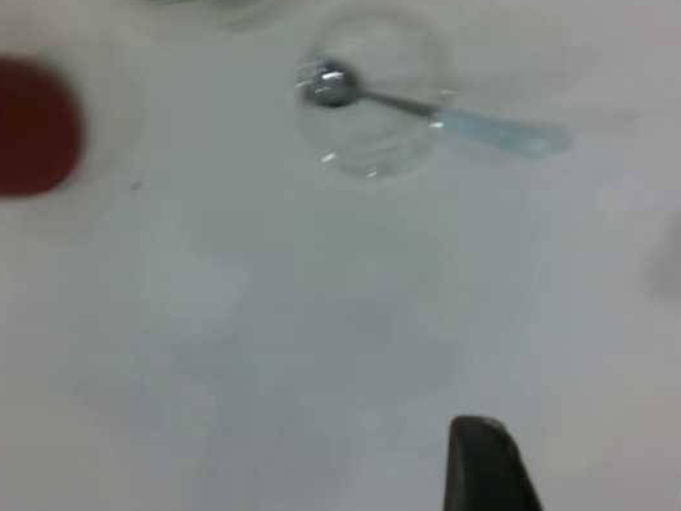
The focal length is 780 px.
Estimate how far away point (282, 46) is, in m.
0.44
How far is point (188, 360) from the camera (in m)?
0.50
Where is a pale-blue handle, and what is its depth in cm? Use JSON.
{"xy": [530, 141], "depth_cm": 39.0}
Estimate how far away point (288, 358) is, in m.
0.47
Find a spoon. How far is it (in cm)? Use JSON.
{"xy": [336, 85], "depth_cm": 42.8}
